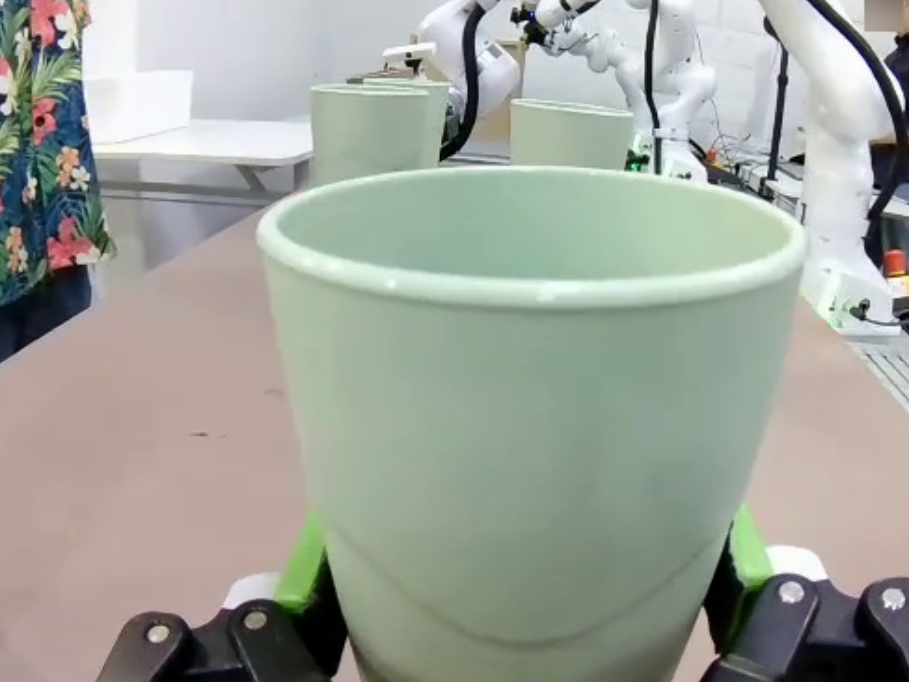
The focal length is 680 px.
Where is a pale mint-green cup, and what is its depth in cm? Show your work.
Position in the image: (569, 135)
Opposite edges: (512, 131), (632, 138)
Span in the image = sqrt((632 - 512)^2 + (138 - 131)^2) = 120 px
Physical span: about 8.2 cm
Depth = focal length * physical span / span in the image = 680 * 8.2 / 120 = 46.5 cm
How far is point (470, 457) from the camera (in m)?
0.072
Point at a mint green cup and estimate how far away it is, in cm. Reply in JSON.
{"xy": [369, 129], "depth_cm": 45.6}
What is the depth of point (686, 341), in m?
0.067
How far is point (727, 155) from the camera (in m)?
2.690
